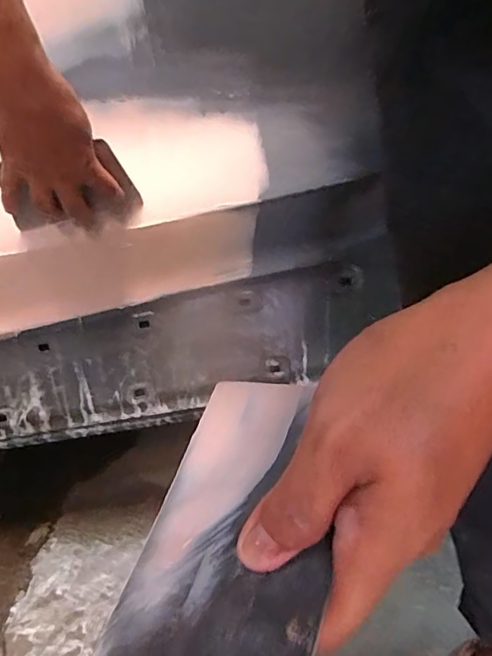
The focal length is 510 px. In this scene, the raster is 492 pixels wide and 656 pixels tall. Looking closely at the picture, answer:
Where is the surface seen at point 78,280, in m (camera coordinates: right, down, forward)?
(-0.201, -0.055, 0.602)

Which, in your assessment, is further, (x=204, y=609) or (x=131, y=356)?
(x=131, y=356)

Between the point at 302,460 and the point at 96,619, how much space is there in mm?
660

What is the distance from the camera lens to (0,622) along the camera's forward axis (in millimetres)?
710

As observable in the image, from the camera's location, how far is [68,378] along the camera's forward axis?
0.678 metres

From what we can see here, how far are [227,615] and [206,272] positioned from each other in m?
0.482

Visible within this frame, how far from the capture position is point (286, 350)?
70.6 centimetres

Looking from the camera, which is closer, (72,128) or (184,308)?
(72,128)

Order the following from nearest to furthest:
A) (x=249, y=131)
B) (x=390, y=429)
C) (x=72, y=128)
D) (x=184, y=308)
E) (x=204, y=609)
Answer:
(x=390, y=429)
(x=204, y=609)
(x=72, y=128)
(x=249, y=131)
(x=184, y=308)

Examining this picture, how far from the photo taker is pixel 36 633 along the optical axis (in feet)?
2.173

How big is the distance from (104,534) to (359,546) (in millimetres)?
821

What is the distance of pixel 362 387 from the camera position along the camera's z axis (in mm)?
169

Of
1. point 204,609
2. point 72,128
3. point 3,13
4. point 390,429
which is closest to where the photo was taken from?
point 390,429

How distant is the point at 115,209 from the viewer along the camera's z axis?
0.567m

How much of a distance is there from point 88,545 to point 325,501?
0.785 meters

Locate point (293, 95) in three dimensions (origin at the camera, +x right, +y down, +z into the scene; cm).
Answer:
(5.2, -26.0, 59.3)

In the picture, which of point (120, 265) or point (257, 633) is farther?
point (120, 265)

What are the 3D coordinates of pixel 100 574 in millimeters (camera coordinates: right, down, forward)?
(-229, 388, 766)

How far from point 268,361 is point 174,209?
0.244 metres

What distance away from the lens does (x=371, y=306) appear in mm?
681

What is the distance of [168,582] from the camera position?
206 mm

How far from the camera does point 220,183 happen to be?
0.599 metres

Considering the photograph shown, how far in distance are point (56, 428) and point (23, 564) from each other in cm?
30.9
